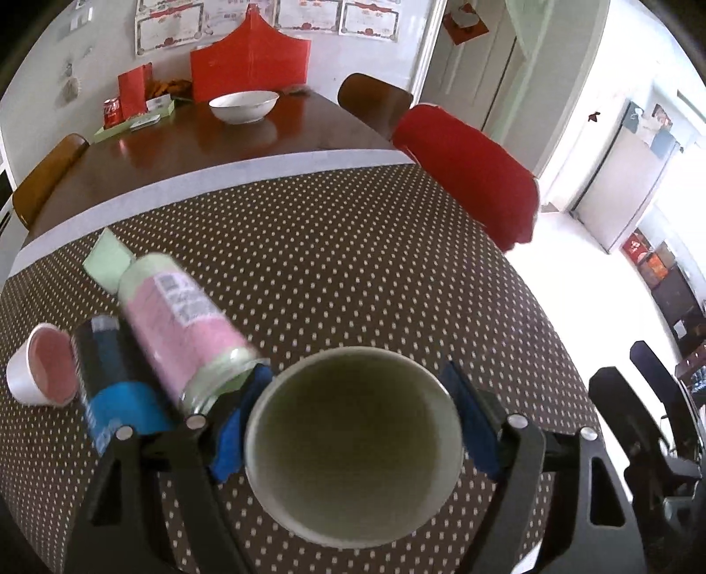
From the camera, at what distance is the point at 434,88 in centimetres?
164.2

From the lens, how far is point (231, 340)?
15.1 centimetres

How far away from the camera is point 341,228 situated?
12.34 inches

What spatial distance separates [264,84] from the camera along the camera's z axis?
2.270ft

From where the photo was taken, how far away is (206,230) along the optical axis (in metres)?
0.28

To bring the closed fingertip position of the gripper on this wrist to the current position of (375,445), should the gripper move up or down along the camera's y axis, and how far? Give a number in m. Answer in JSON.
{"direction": "down", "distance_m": 0.022}

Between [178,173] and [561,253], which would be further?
[561,253]

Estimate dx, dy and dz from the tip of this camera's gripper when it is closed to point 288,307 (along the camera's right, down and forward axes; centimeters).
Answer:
(-6.0, -2.2, 10.8)

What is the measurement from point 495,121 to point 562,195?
1.14 metres

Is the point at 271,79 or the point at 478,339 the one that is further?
the point at 271,79

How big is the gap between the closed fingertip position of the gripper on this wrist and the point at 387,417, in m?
0.04

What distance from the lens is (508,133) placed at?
1.48 meters

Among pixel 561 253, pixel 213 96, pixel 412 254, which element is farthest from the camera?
pixel 561 253

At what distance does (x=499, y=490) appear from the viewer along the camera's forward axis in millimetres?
47

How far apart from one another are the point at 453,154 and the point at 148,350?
2.040 feet

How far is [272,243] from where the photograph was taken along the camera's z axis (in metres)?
0.28

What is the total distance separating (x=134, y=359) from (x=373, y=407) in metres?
0.18

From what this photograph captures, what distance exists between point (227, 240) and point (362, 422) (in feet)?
0.84

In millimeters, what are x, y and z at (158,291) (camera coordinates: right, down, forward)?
(-138, -1, 153)

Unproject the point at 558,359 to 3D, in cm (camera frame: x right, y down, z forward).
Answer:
(24.2, 7.8, 24.9)

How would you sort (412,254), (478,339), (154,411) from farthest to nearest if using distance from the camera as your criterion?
(412,254) → (478,339) → (154,411)

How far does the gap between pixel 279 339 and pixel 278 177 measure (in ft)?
0.85

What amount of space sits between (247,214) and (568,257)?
2.41 metres

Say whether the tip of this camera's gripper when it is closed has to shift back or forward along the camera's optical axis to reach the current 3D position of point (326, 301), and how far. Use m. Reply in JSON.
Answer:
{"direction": "forward", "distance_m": 0.118}

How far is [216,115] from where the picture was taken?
47.1cm

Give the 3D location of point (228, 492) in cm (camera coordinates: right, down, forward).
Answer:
(-9.0, 14.2, 13.8)

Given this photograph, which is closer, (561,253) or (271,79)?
(271,79)
